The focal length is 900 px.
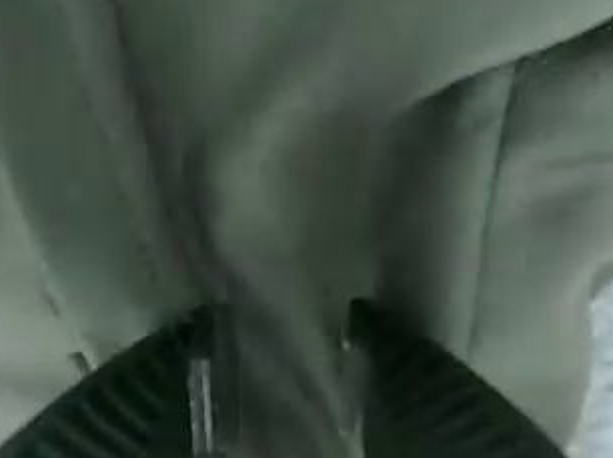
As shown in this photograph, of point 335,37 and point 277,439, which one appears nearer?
point 335,37

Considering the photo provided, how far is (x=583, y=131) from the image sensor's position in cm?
12.0

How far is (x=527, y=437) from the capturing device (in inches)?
4.04

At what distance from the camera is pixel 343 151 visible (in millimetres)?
122

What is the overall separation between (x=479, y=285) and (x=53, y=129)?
63mm

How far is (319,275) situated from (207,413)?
0.97 inches

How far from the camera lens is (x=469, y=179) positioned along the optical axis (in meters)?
0.120

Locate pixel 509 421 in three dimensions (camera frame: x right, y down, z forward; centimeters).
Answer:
(2.3, 2.2, 10.5)

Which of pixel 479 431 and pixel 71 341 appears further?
pixel 71 341

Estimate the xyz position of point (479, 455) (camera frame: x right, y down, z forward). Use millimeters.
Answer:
(19, 24, 100)

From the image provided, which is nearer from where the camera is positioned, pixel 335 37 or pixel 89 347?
pixel 335 37

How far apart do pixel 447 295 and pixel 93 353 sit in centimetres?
5.4

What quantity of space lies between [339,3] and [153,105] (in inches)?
1.13

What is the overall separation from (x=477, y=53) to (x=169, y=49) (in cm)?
4.0

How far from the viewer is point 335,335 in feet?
0.438

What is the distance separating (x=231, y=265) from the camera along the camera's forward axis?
129 mm

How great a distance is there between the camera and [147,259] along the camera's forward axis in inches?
5.10

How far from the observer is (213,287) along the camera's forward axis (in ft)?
0.430

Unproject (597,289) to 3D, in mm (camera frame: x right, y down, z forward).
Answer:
(45, 9, 140)

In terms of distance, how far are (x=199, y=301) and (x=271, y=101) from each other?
1.28 inches

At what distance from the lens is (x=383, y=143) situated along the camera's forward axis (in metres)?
0.122
